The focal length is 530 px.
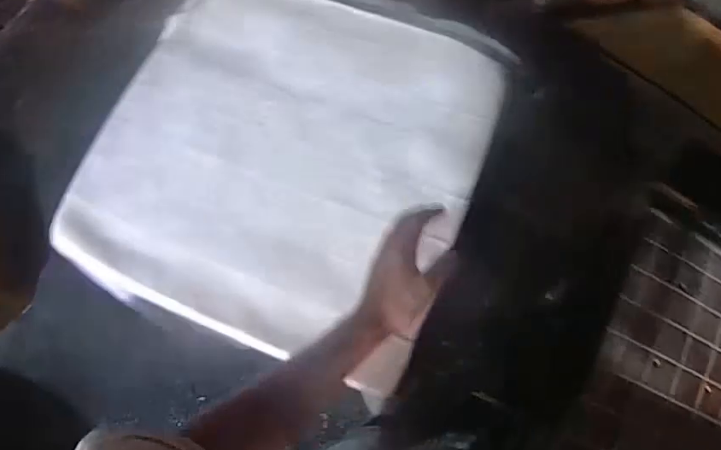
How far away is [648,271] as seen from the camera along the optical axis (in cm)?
82.5

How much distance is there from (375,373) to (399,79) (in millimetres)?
391

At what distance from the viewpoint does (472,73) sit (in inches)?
28.05

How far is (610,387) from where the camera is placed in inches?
30.64

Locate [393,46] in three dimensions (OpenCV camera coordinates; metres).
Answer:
(0.045, -0.253, 0.718)

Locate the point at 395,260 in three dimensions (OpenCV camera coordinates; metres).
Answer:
(0.034, 0.034, 0.502)

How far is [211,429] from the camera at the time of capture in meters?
0.373

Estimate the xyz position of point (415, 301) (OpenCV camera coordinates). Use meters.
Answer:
(0.051, 0.072, 0.492)

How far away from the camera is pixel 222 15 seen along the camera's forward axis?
28.59 inches

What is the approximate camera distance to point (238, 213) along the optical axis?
26.45 inches

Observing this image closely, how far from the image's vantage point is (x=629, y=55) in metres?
1.401

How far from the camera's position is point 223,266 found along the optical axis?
64.9 centimetres

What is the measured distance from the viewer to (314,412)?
0.442m
